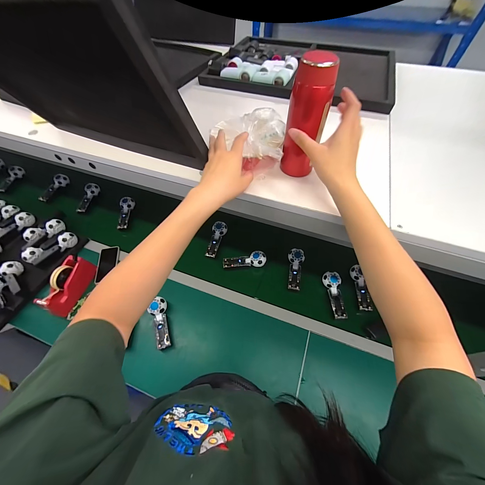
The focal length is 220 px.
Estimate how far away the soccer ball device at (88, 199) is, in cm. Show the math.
Edges: (94, 183), (83, 213)
Physical size ≈ 15.8 cm
Size in pixels = √((94 - 83)² + (213 - 183)²) = 32 px
Distance from the camera = focal length × physical size / size in pixels = 220 × 15.8 / 32 = 108.6 cm
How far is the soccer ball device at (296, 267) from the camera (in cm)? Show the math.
Edges: (298, 248), (290, 290)
Physical size ≈ 16.3 cm
Size in pixels = √((298 - 290)² + (290 - 248)²) = 43 px
Distance from the camera = focal length × physical size / size in pixels = 220 × 16.3 / 43 = 83.4 cm
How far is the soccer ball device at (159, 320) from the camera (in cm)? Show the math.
Edges: (156, 296), (161, 350)
Physical size ≈ 18.5 cm
Size in pixels = √((161 - 156)² + (350 - 296)²) = 54 px
Distance from the camera = focal length × physical size / size in pixels = 220 × 18.5 / 54 = 75.4 cm
